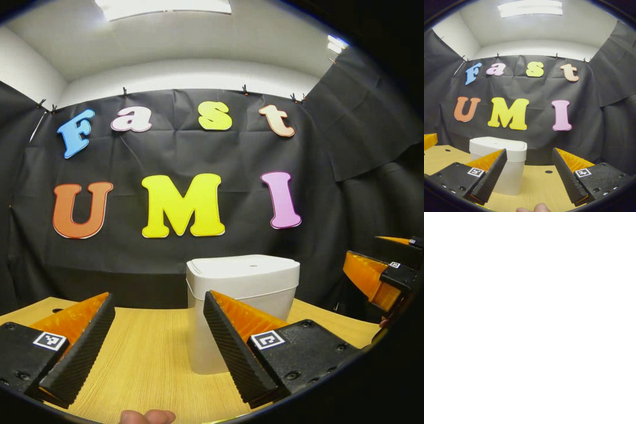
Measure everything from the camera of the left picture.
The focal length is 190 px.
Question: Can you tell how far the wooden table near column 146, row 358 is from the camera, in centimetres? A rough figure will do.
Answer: 28

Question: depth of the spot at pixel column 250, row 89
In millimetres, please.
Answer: 992

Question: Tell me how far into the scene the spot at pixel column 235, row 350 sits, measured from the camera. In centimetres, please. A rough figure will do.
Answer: 7

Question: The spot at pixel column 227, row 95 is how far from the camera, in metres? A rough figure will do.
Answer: 0.92

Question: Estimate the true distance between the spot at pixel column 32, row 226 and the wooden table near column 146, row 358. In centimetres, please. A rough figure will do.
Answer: 74

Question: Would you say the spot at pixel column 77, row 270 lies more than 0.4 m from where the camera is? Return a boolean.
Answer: True

